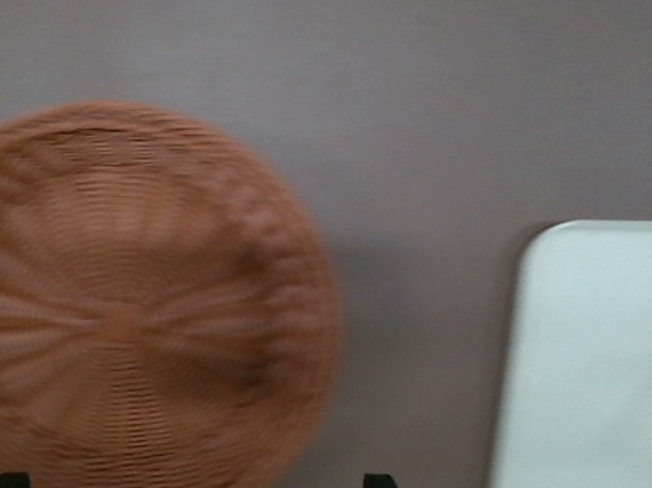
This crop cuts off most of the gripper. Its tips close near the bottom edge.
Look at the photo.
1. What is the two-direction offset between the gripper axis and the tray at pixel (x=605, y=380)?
right 30 cm, down 6 cm
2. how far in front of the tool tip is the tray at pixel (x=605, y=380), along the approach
approx. 27 cm
